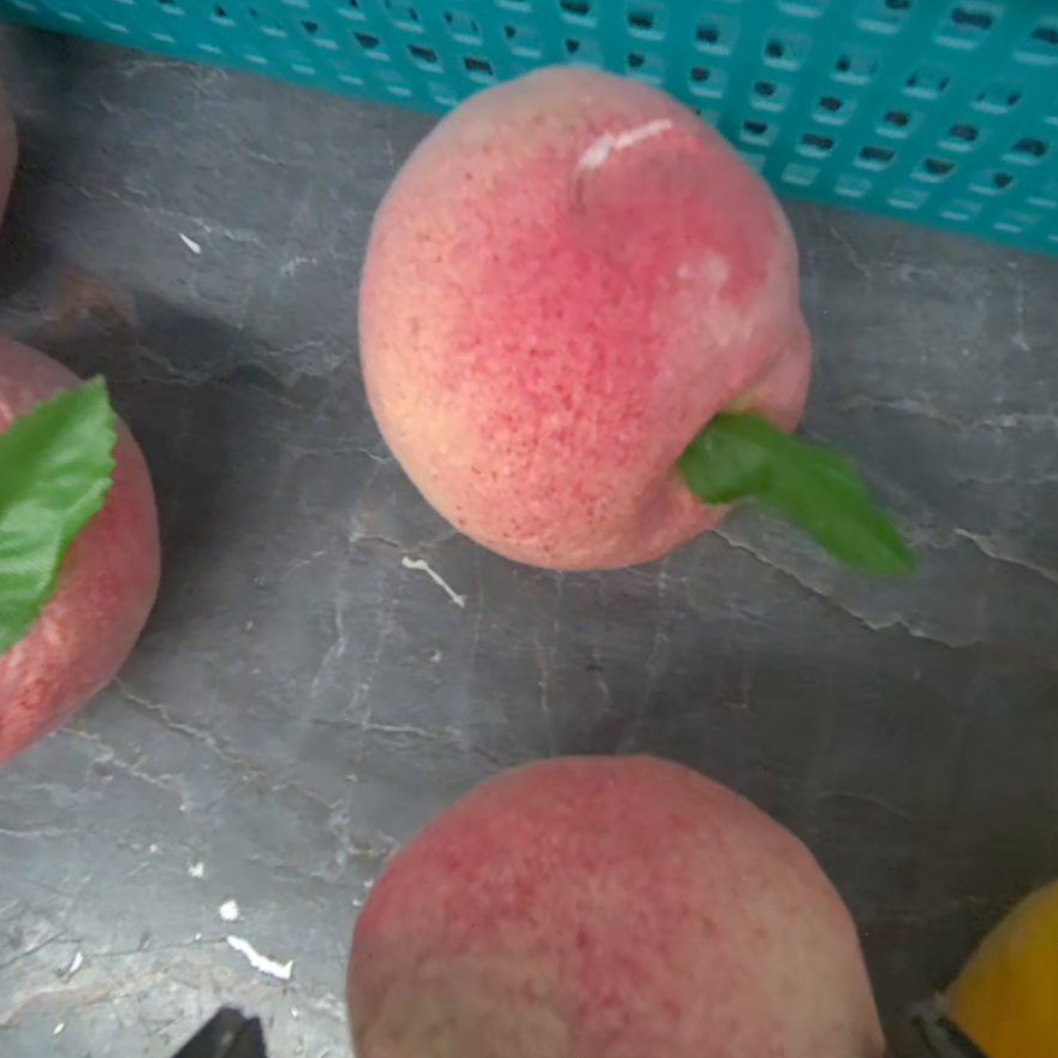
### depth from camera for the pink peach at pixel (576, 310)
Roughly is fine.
About 10 centimeters.

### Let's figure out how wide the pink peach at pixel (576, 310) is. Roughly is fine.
About 6 centimeters.

